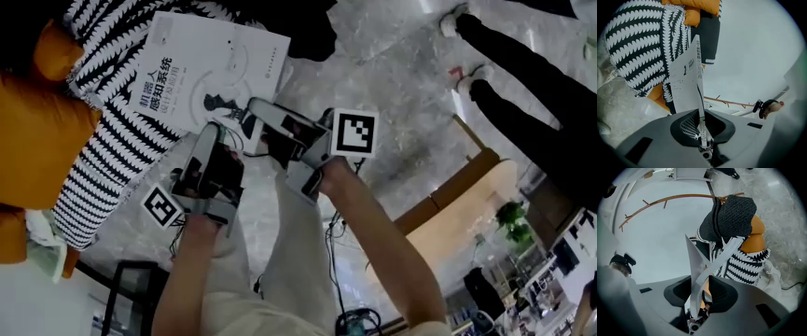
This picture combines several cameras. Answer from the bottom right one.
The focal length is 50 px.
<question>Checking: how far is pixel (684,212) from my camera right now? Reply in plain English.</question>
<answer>It's 29.1 in away.</answer>
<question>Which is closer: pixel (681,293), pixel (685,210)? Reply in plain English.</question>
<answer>Pixel (681,293).</answer>
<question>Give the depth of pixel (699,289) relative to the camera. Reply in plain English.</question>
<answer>About 3.6 in.</answer>
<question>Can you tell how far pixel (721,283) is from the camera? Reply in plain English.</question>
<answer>2.6 in or so.</answer>
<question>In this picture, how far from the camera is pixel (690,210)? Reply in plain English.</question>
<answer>Pixel (690,210) sits about 28.9 in away.</answer>
